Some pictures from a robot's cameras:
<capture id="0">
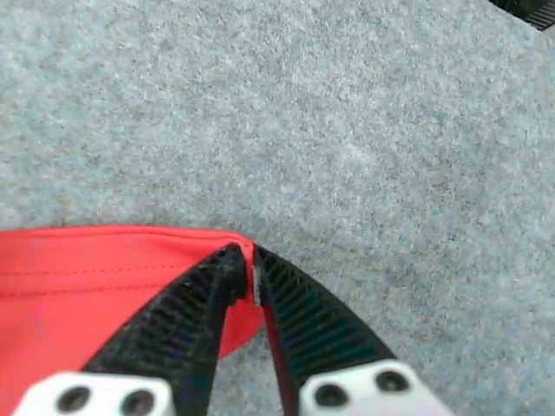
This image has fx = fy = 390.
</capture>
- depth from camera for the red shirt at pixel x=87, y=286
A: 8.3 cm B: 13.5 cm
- B
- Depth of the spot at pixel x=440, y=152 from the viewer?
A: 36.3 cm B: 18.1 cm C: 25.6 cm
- B
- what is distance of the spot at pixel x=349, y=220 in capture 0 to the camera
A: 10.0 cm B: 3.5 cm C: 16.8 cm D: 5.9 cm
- C
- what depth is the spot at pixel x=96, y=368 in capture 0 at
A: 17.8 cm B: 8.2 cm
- B
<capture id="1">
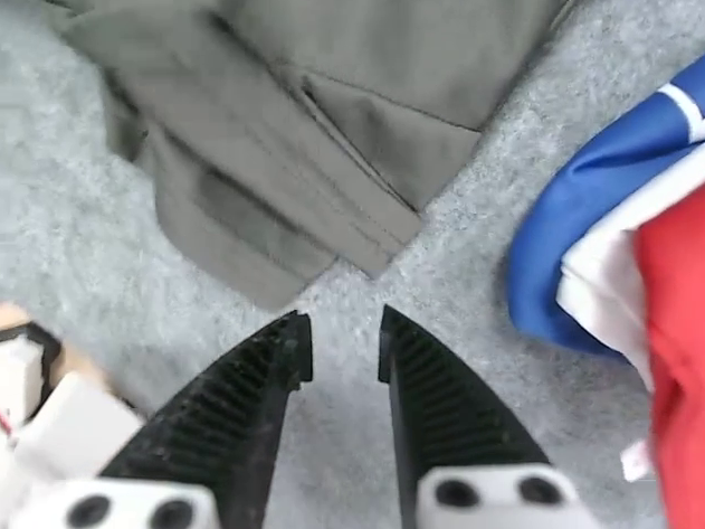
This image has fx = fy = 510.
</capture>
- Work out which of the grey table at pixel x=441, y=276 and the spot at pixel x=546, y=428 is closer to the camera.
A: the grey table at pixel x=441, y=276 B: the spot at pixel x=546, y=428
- A
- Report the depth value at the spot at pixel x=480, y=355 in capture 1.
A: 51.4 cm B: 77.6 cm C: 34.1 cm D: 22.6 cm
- D
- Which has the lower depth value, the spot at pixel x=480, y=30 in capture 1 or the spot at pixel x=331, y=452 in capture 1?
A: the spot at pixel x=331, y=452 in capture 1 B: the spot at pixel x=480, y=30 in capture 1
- B
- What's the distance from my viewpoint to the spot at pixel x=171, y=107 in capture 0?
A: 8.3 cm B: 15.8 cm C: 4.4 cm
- B
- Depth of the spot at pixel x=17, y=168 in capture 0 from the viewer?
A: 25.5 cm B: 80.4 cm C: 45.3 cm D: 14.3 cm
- D
